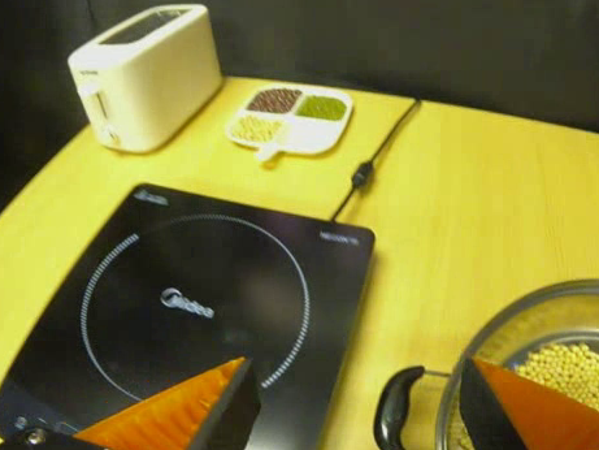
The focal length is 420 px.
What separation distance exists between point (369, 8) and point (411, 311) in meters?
0.434

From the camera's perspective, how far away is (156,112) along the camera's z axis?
48.8cm

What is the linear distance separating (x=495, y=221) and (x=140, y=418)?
1.300 ft

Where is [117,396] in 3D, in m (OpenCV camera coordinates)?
(-0.141, 0.146, 0.268)

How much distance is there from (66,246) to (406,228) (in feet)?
1.235

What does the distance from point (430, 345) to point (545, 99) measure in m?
0.423

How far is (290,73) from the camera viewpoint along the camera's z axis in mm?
608

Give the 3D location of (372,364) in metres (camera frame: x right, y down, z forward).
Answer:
(0.055, 0.129, 0.315)

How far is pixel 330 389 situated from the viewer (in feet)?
0.906

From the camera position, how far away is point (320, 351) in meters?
0.299

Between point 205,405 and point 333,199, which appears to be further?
point 333,199

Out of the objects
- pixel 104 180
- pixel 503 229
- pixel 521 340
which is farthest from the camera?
pixel 104 180

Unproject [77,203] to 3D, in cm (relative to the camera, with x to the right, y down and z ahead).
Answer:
(-28.1, -2.5, 46.9)

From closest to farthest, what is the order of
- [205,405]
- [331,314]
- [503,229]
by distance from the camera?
[205,405] < [331,314] < [503,229]

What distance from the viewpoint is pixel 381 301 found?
356mm

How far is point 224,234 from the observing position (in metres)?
0.380

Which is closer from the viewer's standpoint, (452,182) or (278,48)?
(452,182)

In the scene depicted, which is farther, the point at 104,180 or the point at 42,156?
the point at 42,156

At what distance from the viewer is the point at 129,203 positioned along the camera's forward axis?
41.2 centimetres

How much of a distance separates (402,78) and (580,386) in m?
0.496

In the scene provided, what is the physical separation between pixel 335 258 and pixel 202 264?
11.7 cm

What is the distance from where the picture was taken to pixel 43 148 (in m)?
0.675

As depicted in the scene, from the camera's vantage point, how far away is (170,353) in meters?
0.297
